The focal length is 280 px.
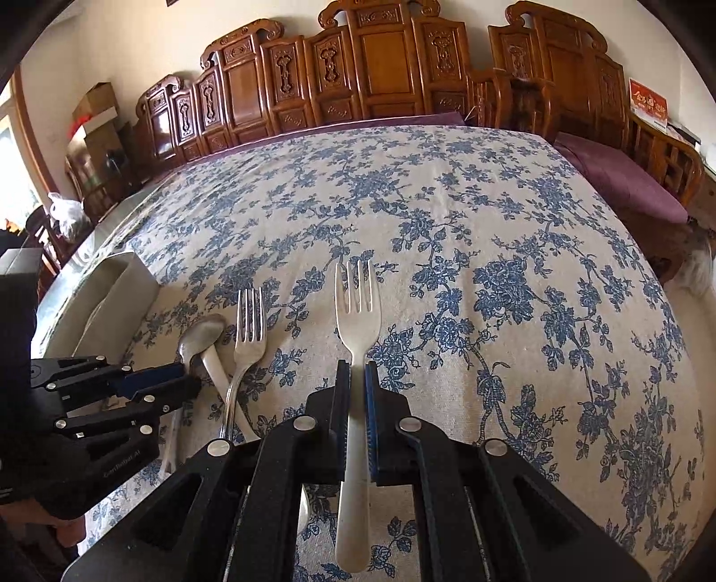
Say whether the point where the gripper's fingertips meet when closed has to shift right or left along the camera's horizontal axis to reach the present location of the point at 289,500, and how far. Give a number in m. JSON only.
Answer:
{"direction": "left", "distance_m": 0.017}

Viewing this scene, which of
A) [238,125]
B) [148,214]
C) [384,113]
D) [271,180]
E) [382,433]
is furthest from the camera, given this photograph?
[238,125]

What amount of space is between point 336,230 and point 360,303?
0.131 meters

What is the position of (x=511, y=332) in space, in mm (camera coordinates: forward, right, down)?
(160, 102, 20)

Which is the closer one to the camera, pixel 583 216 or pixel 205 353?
pixel 205 353

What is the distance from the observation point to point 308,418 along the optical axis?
80 mm

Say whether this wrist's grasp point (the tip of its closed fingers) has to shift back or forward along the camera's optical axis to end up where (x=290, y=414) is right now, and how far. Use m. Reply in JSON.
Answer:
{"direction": "forward", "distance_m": 0.023}

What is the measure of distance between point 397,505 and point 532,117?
88.1cm

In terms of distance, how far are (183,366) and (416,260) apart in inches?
7.88

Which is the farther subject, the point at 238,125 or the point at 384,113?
the point at 238,125

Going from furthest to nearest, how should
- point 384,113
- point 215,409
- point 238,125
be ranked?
1. point 238,125
2. point 384,113
3. point 215,409

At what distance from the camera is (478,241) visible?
0.221 m

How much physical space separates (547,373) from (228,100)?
1.624m

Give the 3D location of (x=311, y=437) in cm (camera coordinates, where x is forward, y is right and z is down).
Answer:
(7.5, -1.3, 4.0)

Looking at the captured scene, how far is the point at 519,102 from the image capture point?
1.689ft

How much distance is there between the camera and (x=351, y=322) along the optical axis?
0.482 ft

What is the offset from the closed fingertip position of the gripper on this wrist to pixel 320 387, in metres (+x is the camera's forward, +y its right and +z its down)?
(0.032, -0.023, 0.015)

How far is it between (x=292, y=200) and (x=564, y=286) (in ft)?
1.017

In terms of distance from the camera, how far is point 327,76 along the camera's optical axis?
35.58 inches

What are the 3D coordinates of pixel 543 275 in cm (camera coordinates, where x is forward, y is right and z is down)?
(18.4, 15.0, -2.2)

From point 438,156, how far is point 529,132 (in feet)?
1.649

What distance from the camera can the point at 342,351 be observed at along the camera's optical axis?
0.573ft

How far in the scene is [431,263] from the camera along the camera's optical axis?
0.213 m

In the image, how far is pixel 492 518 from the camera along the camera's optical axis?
46 millimetres

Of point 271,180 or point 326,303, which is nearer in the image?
point 326,303

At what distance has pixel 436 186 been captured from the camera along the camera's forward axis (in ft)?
0.960

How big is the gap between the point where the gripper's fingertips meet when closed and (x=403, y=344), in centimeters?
5.1
